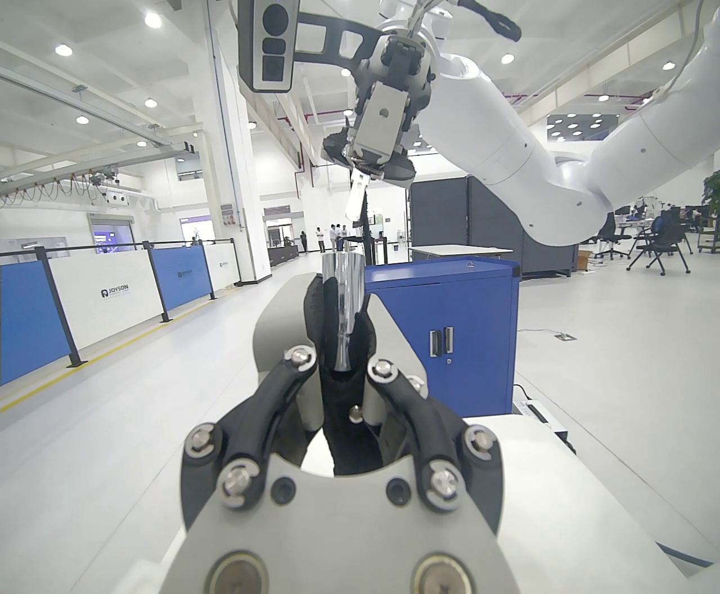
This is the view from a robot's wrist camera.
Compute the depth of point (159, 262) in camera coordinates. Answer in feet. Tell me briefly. 12.4 feet or so.
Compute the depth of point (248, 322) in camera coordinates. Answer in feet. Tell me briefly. 11.4 feet or so.
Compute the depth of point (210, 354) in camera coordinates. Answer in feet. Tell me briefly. 8.3 feet or so.
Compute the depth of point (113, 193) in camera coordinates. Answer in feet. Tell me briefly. 17.8 feet or so.
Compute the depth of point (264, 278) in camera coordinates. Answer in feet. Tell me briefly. 21.0 feet or so.
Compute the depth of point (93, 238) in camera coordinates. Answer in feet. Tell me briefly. 16.4 feet or so.
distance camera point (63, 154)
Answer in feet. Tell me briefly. It's about 15.0 feet away.
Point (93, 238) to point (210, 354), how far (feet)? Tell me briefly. roughly 15.5 feet
